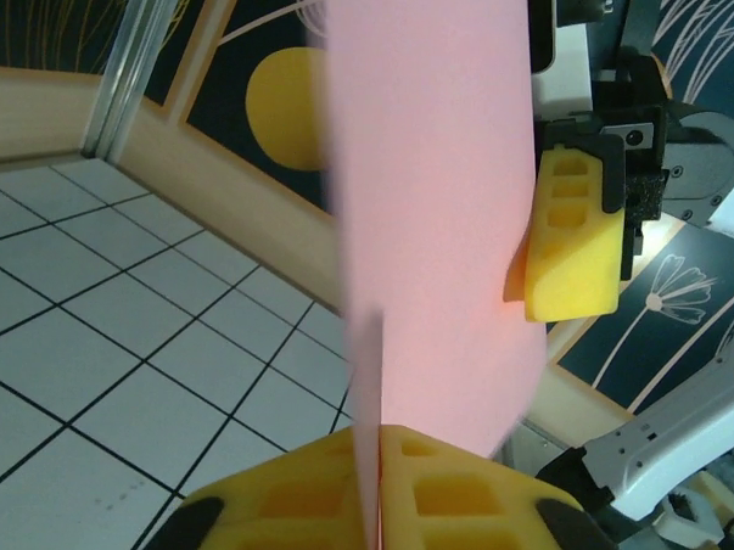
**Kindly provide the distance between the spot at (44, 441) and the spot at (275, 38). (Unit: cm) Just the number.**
58.9

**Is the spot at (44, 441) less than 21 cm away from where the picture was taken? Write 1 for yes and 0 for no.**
0

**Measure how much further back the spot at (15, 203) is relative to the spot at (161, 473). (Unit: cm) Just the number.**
16.2

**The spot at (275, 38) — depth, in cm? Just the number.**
69.8

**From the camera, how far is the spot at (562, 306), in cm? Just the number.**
13.8

